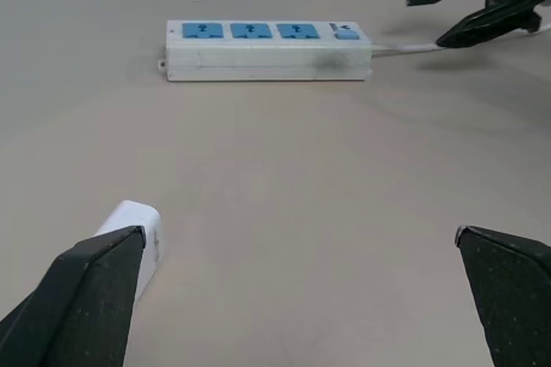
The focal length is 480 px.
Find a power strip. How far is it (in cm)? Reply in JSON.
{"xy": [206, 48], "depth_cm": 36.6}
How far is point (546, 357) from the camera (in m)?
0.07
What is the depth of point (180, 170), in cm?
29.6
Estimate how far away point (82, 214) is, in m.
0.26
